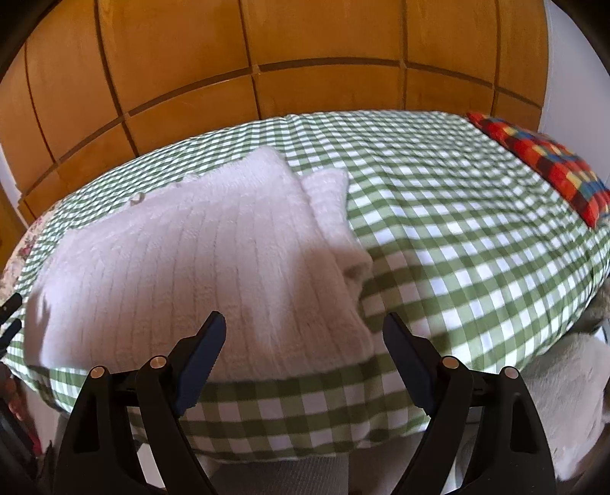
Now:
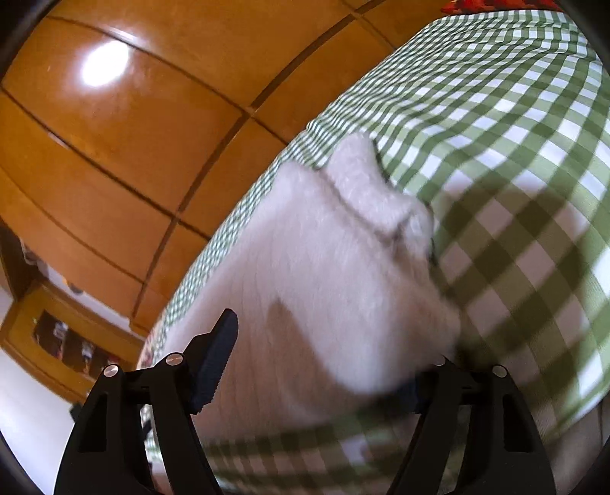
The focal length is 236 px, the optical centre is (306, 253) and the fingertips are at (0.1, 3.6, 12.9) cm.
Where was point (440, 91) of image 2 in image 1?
[418, 181]
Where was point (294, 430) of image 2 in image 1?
[216, 383]
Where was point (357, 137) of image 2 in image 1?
[342, 174]
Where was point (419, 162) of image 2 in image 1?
[377, 227]
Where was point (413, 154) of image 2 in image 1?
[375, 218]
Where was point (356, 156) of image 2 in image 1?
[337, 192]
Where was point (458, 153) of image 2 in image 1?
[406, 240]
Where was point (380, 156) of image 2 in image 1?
[348, 198]
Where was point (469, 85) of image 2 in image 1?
[441, 194]
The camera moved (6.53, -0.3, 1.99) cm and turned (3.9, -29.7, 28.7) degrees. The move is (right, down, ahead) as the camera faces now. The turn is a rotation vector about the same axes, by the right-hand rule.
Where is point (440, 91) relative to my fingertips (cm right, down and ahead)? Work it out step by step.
In image 1: (418, 181)
Lens distortion: too large to triangulate
Depth ~ 16.6 cm
Right of the camera ~ 13.5 cm
Down from the camera ~ -16.4 cm
From the fingertips = (right, down, depth) - fingertips = (13.5, -16.4, 16.6) - (0.1, 3.6, 12.9) = (13.4, -20.0, 3.7) cm
Between the fingers? no
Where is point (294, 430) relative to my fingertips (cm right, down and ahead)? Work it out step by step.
In image 1: (216, 383)
Lens distortion: significant, but it mostly cancels in the depth
Corrected for the turn = (216, 383) rotated by (-3.9, 29.7, -28.7) degrees = (418, 404)
Disparity in x = 418 - 294 = 124 px
Pixels from centre = 418 - 306 = 112 px
Depth = (focal length * move right - pixels from centre * move ahead) / disparity = (236 * 6.53 - 112 * 1.99) / 124 = (1541.08 - 222.88) / 124 = 1318.2 / 124 = 10.6 cm
Right of the camera ~ -0.7 cm
Down from the camera ~ 10.0 cm
From the fingertips = (right, down, depth) - fingertips = (-0.7, 10.0, 10.6) - (0.1, 3.6, 12.9) = (-0.8, 6.4, -2.3) cm
Between the fingers? no
